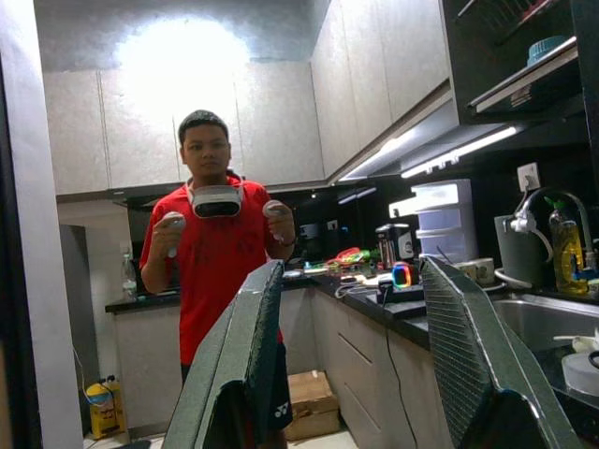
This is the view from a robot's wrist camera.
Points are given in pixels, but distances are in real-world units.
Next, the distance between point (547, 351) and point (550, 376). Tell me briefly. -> Best guess: 106 mm.
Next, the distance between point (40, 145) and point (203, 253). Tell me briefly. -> Best guess: 539 mm.
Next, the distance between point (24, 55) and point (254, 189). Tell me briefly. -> Best guess: 727 mm.
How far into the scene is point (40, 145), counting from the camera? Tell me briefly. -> Close to 1059 mm.
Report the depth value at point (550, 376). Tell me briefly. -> I'd estimate 563 mm.
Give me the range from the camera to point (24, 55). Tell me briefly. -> I'd say 1040 mm.
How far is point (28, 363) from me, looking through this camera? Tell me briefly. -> 885 mm.
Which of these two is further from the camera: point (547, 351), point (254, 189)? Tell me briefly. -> It would be point (254, 189).
